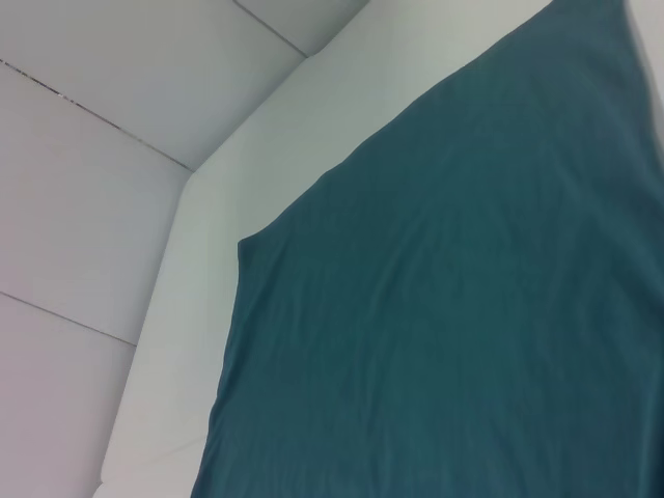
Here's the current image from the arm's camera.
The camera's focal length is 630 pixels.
Straight-line distance, pixel (x=186, y=104) to pixel (x=19, y=51)? (in inches) Return JSON. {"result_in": 11.0}
Tell me: pixel (x=203, y=299) or pixel (x=144, y=296), which is nearer the camera? Return JSON. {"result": "pixel (x=203, y=299)"}
pixel (x=260, y=334) further from lens than pixel (x=437, y=475)
Return JSON. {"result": true}
How far apart are pixel (x=260, y=334) and pixel (x=437, y=475) in real space, point to point? (in inches) Return JSON. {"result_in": 13.2}
need distance pixel (x=144, y=296) to pixel (x=203, y=299)
(in inches) Return JSON. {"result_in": 10.3}
